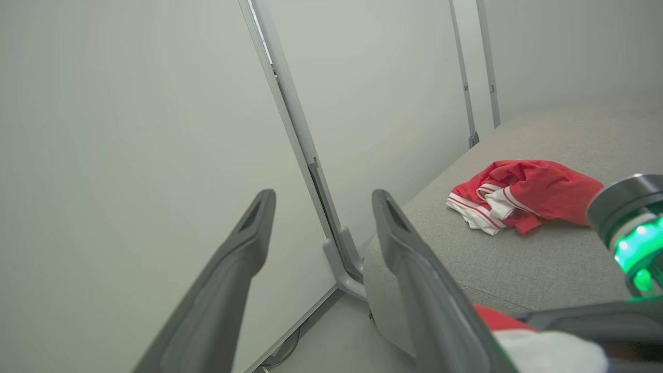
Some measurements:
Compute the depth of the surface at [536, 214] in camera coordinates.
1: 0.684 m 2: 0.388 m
2
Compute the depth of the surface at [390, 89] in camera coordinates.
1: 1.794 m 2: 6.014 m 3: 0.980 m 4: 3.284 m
3
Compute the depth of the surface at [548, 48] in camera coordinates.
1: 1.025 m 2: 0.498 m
1
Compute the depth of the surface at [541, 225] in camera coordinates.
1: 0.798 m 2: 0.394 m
2
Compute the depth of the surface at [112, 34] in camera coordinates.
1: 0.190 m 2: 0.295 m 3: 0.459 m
3
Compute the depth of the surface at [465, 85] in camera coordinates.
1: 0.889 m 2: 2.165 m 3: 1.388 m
3
